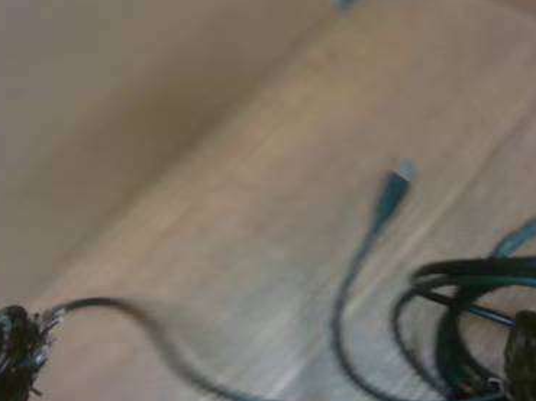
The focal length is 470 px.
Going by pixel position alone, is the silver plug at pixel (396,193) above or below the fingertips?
above
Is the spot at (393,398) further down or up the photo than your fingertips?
down
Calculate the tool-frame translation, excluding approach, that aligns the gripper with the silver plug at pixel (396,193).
right by 7.2 centimeters and down by 6.9 centimeters
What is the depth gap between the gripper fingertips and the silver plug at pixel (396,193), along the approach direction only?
approx. 18.8 centimeters
